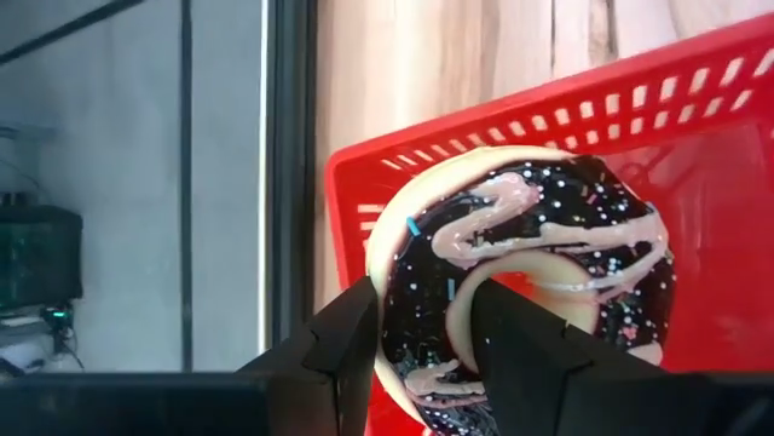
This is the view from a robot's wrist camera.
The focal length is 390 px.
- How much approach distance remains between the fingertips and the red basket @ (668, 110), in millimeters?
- I'd say 36 millimeters.
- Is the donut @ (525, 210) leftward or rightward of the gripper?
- right
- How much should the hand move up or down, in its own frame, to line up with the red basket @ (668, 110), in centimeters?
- The gripper should go 4.6 centimeters up.
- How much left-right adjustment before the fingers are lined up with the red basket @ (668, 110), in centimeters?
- Around 8.1 centimeters to the right.
